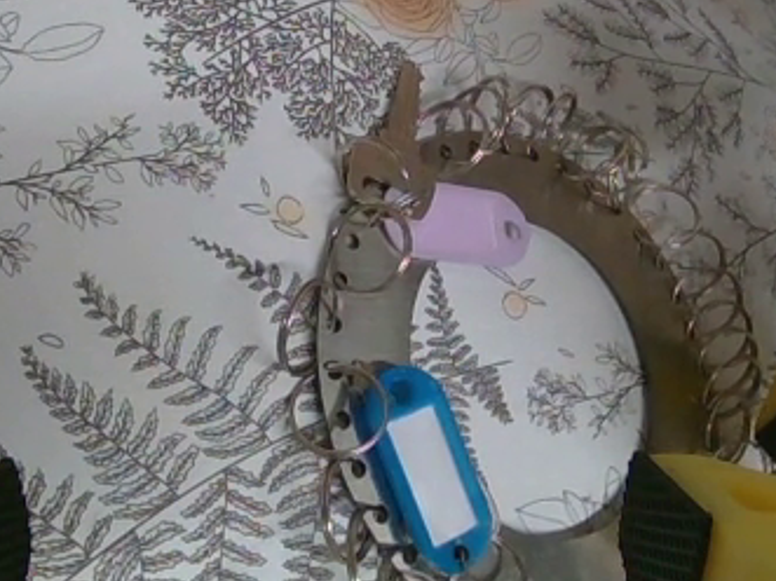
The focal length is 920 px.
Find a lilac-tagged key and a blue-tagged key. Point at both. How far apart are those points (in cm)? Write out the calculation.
Lilac-tagged key: pixel (474, 228), depth ≈ 25.8 cm
Blue-tagged key: pixel (432, 490), depth ≈ 21.1 cm
Offset across the image ≈ 6.1 cm
Depth offset = 25.8 − 21.1 = 4.7 cm
Straight-line distance = √(offset across the image² + depth offset²) = √(6.1² + 4.7²) = 7.7 cm
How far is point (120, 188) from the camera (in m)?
0.209
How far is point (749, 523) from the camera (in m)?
0.073
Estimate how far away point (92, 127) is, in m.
0.211
